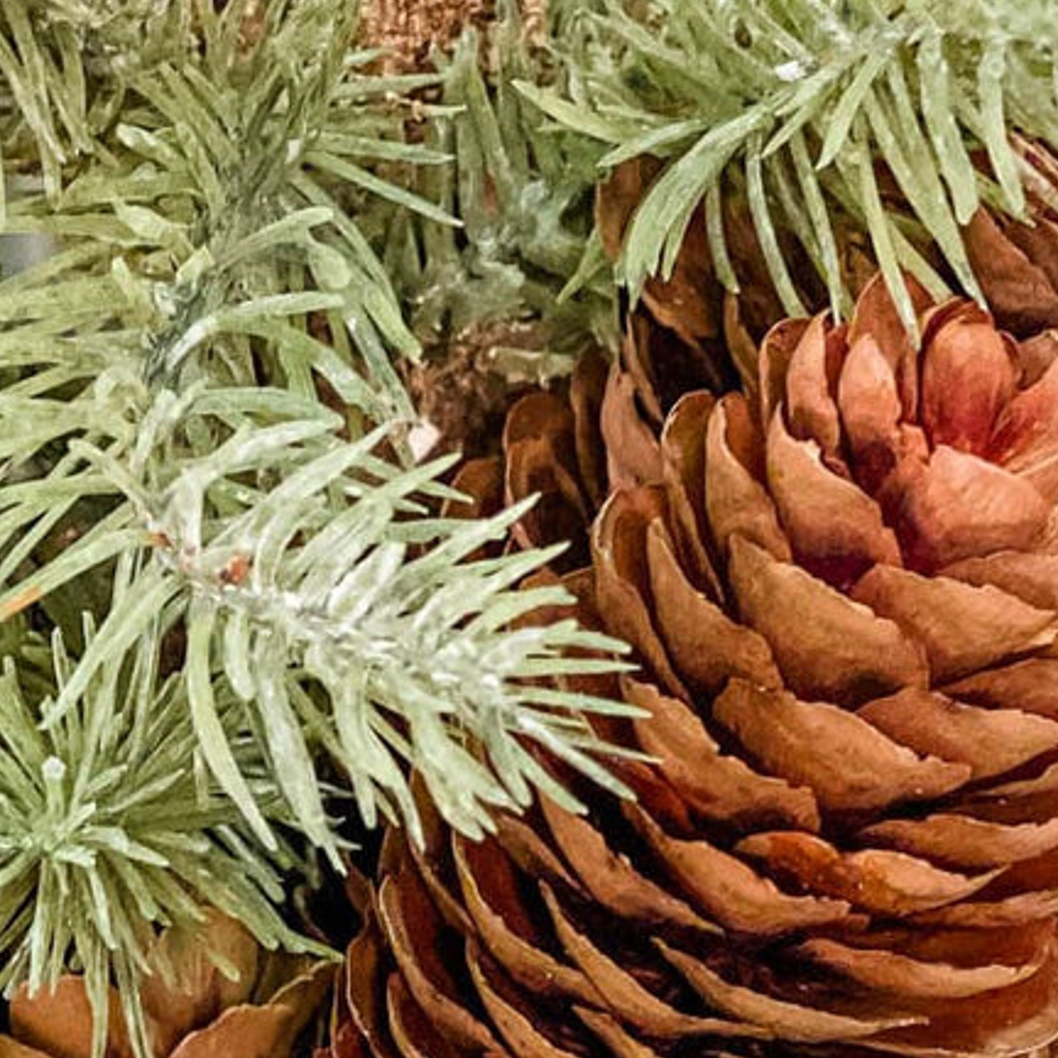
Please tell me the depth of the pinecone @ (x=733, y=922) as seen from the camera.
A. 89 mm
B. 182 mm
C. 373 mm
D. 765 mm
C
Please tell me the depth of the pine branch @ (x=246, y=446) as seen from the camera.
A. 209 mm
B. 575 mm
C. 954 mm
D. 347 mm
D
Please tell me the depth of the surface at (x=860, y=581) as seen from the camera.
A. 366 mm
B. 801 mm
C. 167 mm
A
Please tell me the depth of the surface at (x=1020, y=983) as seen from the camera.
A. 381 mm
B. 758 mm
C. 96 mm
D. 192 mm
A
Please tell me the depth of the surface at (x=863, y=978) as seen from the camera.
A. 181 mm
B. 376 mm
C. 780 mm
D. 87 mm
B
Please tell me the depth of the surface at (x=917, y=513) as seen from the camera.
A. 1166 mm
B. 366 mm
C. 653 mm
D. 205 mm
B
